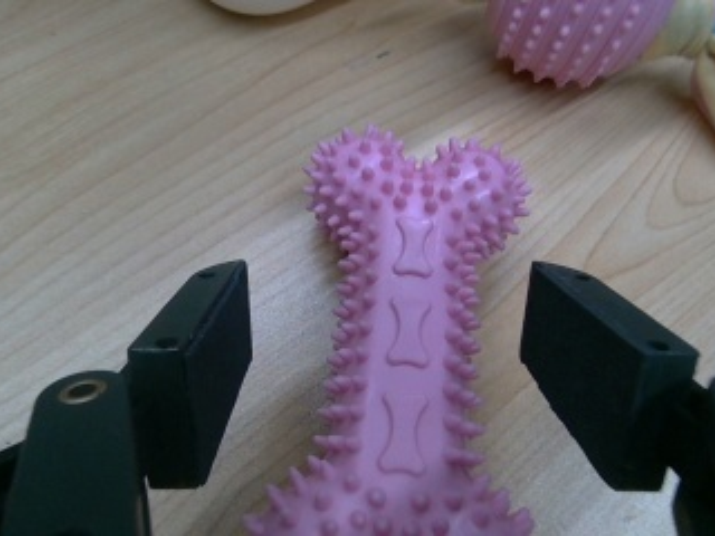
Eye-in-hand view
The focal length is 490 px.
please estimate depth for the pink bone toy at x=410, y=336
Give it in cm. Tell me briefly.

Close to 8.4 cm.

I'm checking: pixel x=320, y=356 further than 6 cm from the camera?

yep

How far is pixel x=526, y=452 located from the pink bone toy at x=410, y=336? Give it in cm. Tell me briefly.

Around 5.9 cm.

Of pixel x=590, y=161 and pixel x=385, y=237, which has the smaller depth? Tell me briefly.

Pixel x=385, y=237 is nearer.

Depth to pixel x=519, y=52, please. Give it in cm. Tell me briefly.

It's about 15.8 cm away.

